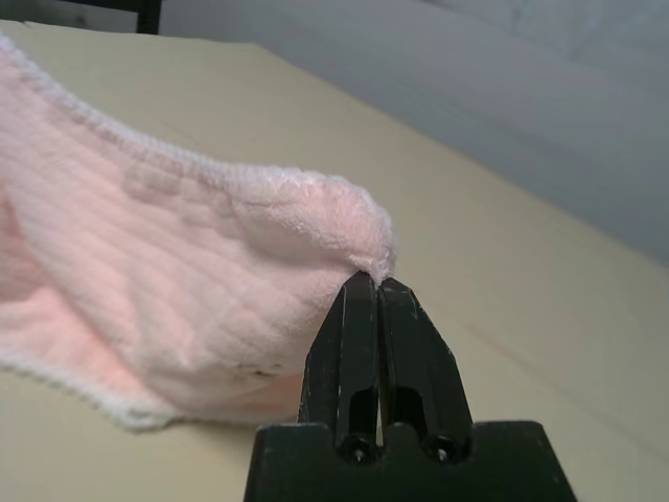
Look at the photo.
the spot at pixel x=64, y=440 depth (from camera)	21 centimetres
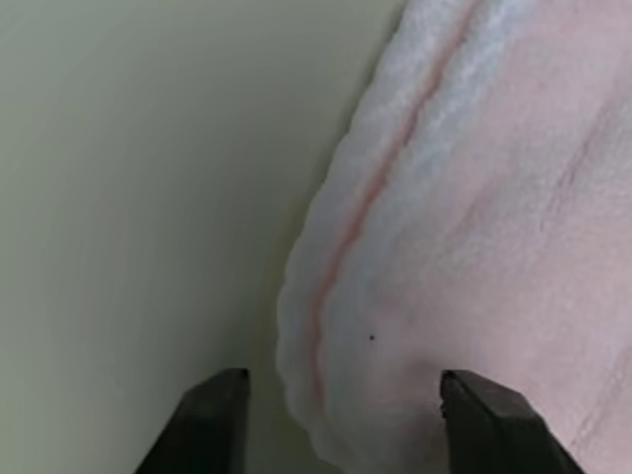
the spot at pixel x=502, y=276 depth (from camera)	15 centimetres
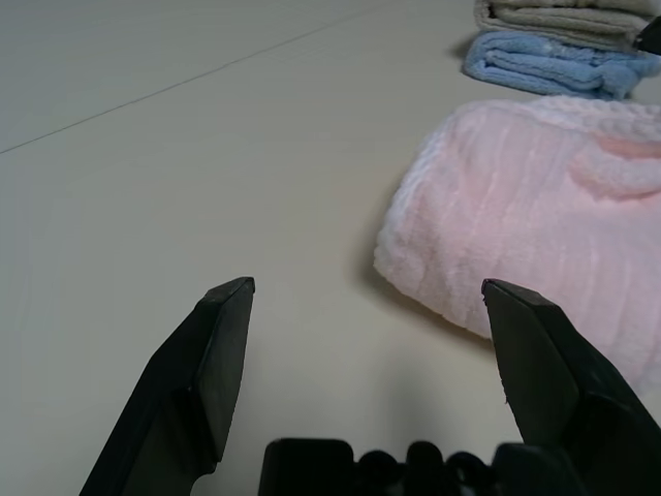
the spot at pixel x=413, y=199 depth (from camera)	19 centimetres
